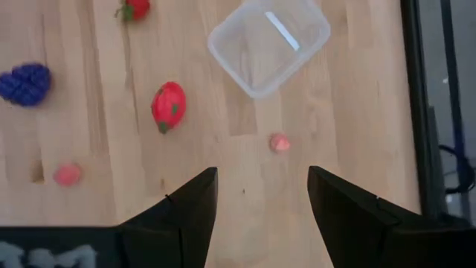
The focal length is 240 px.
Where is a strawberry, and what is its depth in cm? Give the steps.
Location: (169, 104)
Edge pixels: (155, 119), (183, 91)
Size in pixels = sqrt((183 - 155)^2 + (119 - 91)^2) = 40 px
True size ≈ 5.8 cm
Distance from the camera = focal length * true size / size in pixels = 240 * 5.8 / 40 = 34.8 cm
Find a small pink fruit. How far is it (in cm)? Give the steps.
Location: (280, 144)
Edge pixels: (270, 142), (289, 142)
Size in pixels = 289 - 270 = 19 px
True size ≈ 3.3 cm
Distance from the camera = focal length * true size / size in pixels = 240 * 3.3 / 19 = 41.7 cm
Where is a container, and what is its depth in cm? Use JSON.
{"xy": [271, 34], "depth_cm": 41.0}
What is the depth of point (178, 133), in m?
0.38
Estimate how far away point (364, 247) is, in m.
0.07
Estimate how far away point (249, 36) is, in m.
0.40
